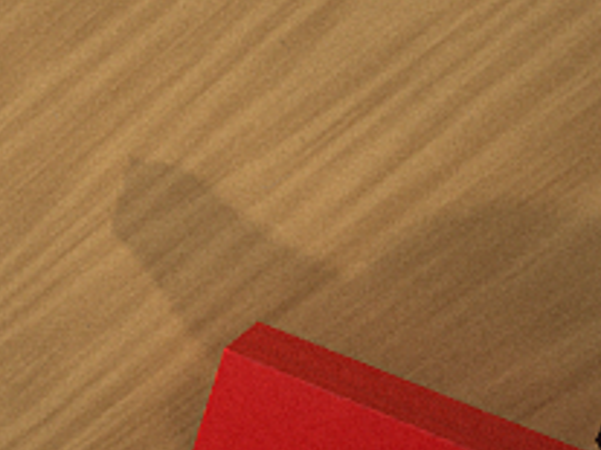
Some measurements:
From this vantage point, how far off is the spot at (120, 50)?
A) 16.3 cm
B) 25.4 cm
=> A
Looking at this photo, what's the depth of the spot at (85, 378)?
A) 162.5 cm
B) 35.9 cm
C) 16.9 cm
D) 76.4 cm
=> C
What's the distance from my viewpoint to the spot at (541, 309)?
A) 63.3 cm
B) 129.5 cm
C) 30.9 cm
D) 15.1 cm
=> D
The spot at (541, 309) and the spot at (146, 381): distance?
A) 37.5 cm
B) 3.7 cm
C) 17.3 cm
D) 8.0 cm
=> D
distance from the spot at (85, 378) to the spot at (120, 50)?
A) 31.4 cm
B) 15.0 cm
C) 7.2 cm
=> C
Estimate how far from the lens the spot at (146, 381) is.
A) 23.9 cm
B) 16.6 cm
=> B
Estimate the camera's range to the spot at (413, 277).
A) 33.3 cm
B) 15.5 cm
=> B
Based on this photo, what's the distance between the spot at (413, 277) and the spot at (149, 233)?
A) 11.4 cm
B) 5.5 cm
=> B
